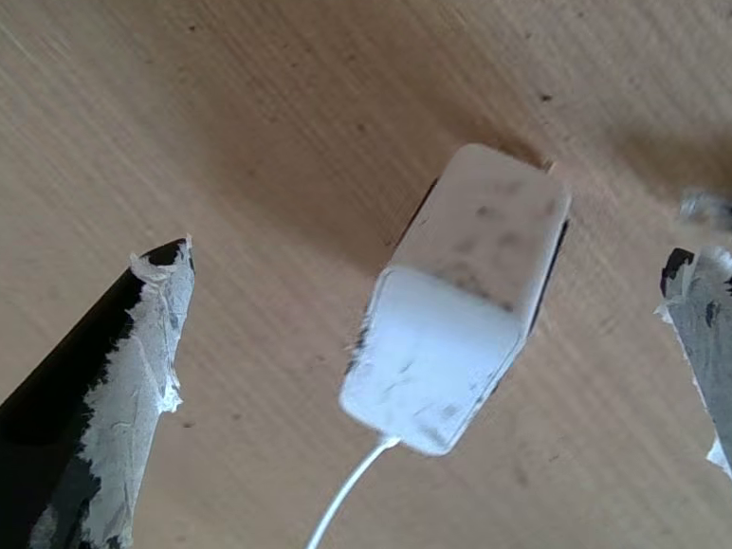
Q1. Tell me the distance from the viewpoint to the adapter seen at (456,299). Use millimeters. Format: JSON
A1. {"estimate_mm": 114}

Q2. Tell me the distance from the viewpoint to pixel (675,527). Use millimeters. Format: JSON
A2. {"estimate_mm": 192}

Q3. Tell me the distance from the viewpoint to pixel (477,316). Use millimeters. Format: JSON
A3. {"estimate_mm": 113}

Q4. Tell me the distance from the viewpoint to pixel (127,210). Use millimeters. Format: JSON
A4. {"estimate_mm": 208}

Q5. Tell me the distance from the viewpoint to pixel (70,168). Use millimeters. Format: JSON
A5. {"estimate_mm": 208}

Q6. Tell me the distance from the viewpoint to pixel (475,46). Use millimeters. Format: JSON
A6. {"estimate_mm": 151}

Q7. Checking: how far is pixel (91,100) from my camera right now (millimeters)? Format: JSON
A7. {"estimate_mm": 194}

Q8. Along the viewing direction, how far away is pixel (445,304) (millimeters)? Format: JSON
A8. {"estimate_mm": 114}

